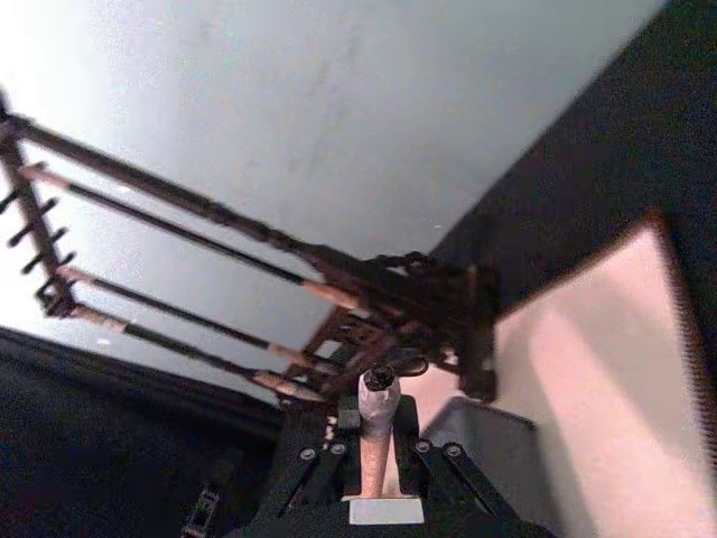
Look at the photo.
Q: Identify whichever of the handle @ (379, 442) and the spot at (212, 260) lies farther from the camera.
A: the spot at (212, 260)
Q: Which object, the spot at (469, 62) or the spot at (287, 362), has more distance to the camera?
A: the spot at (287, 362)
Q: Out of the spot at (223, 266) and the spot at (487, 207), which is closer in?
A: the spot at (487, 207)
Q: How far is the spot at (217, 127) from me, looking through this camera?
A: 16.8 inches
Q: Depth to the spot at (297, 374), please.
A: 17.9 inches
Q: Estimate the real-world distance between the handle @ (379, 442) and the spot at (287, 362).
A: 30.4 inches
